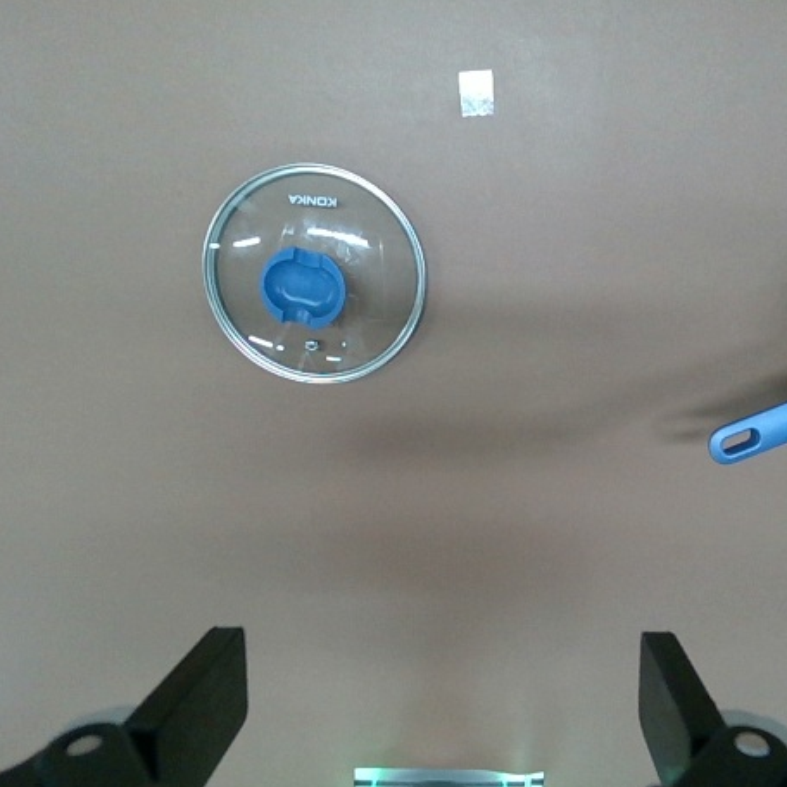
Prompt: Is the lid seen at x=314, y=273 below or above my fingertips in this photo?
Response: above

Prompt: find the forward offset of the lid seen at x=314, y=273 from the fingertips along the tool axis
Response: 33.7 cm

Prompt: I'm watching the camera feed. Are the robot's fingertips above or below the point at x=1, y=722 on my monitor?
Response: above

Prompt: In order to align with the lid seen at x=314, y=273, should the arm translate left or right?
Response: left

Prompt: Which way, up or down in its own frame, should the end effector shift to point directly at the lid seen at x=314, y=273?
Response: up

